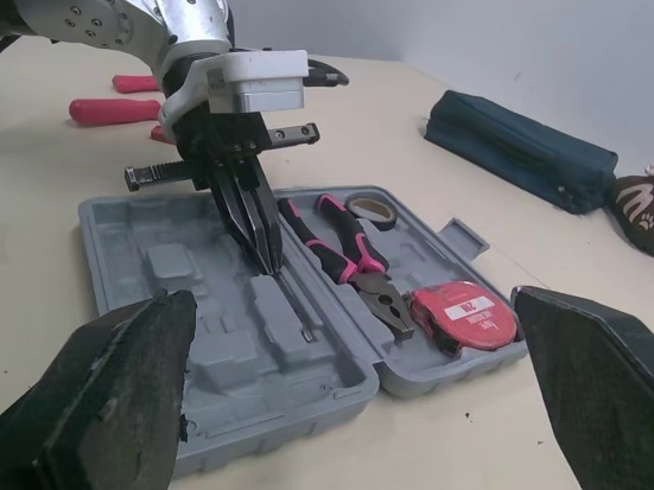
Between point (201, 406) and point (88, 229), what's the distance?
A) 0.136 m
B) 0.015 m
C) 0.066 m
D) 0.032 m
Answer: A)
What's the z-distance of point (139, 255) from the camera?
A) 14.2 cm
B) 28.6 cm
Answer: B)
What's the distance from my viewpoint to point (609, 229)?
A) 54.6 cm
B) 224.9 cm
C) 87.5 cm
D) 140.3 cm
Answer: A)
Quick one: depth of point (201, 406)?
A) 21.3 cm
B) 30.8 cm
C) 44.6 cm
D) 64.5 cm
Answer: A)
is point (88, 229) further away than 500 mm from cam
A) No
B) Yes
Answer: A)
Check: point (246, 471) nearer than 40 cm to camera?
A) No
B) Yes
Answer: B)
